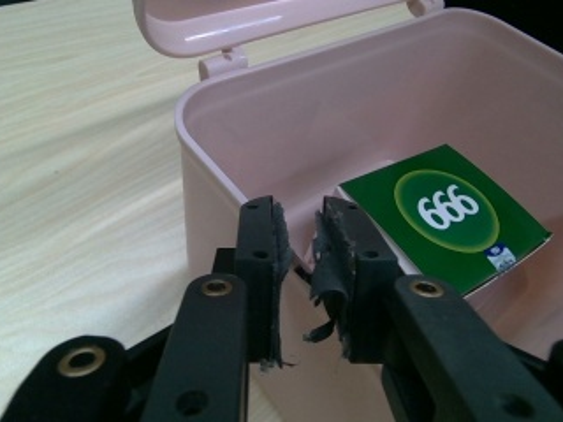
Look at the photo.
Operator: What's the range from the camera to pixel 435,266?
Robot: ~17.4 cm
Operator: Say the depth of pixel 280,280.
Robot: ~8.5 cm
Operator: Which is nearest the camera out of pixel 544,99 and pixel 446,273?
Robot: Pixel 446,273
